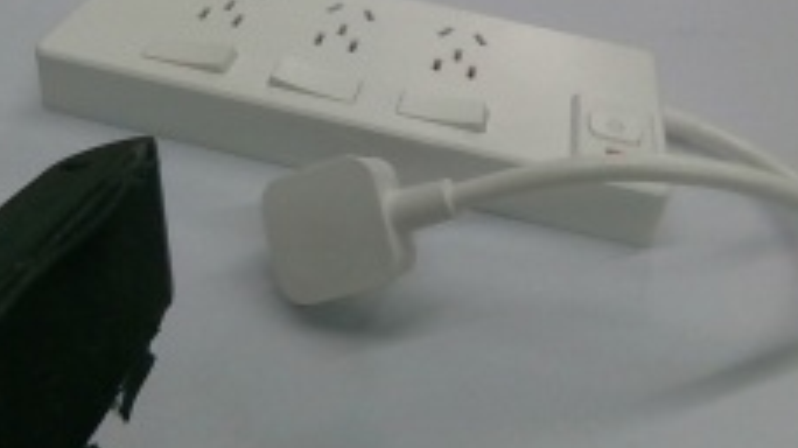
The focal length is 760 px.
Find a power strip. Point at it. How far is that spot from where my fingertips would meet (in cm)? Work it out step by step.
Where the fingertips would meet: at (481, 173), depth ≈ 11.4 cm
Power strip: at (285, 68), depth ≈ 25.7 cm
Forward = object depth - fingertip depth = 25.7 - 11.4 = 14.3 cm
Right of the fingertips ≈ -5.4 cm
Down from the fingertips ≈ -2.6 cm
Distance = sqrt(forward^2 + right^2 + down^2) = sqrt(14.3^2 + (-5.4)^2 + (-2.6)^2) = 15.5 cm
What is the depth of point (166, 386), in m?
0.19
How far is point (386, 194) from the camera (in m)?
0.20
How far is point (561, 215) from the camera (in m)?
0.25
